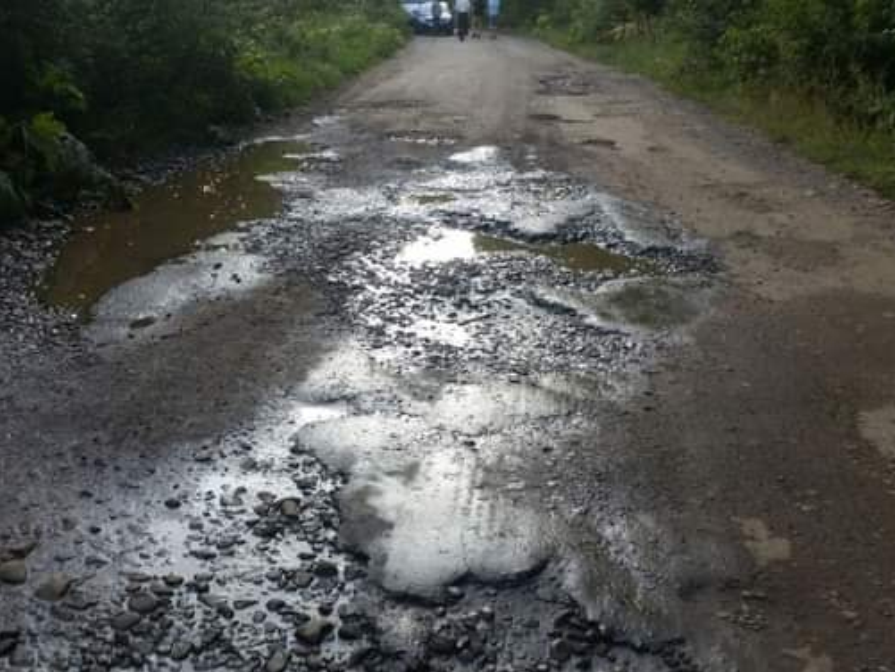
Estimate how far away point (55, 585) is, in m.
3.094
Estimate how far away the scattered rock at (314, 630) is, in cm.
290.4
